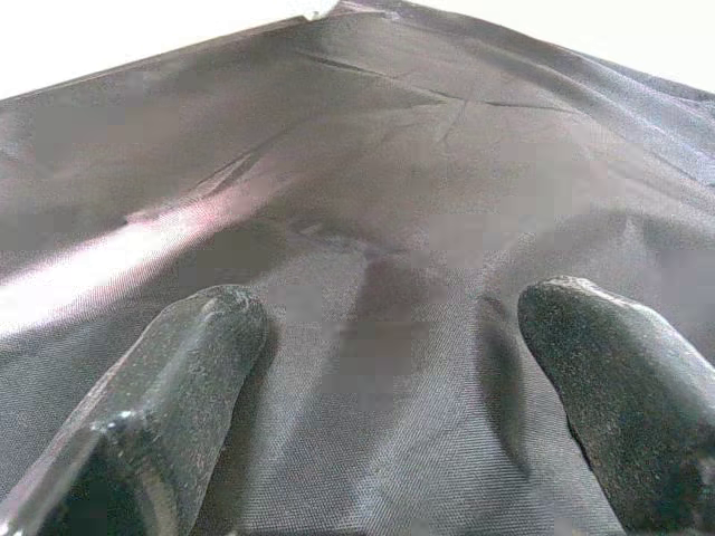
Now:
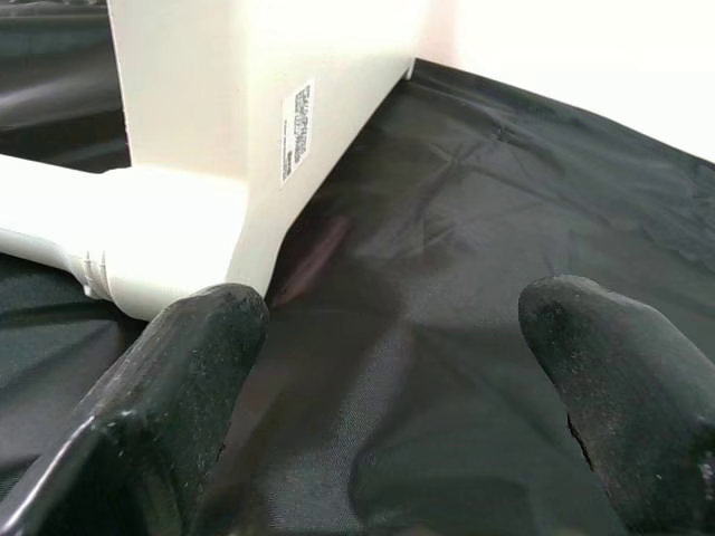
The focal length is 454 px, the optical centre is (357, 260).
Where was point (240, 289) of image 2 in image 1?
on the gripper
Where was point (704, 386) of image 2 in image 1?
on the gripper
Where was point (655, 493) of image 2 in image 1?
on the gripper
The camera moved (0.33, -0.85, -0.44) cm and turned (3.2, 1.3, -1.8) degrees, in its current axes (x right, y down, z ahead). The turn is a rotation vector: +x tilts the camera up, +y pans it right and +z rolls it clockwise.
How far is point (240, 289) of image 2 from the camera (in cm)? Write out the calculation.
Match in image 1: it moves with the camera, so can't triangulate
Depth by eye ≈ 9.2 cm
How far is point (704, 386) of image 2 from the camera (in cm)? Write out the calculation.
Match in image 1: it moves with the camera, so can't triangulate
Depth by eye ≈ 5.9 cm
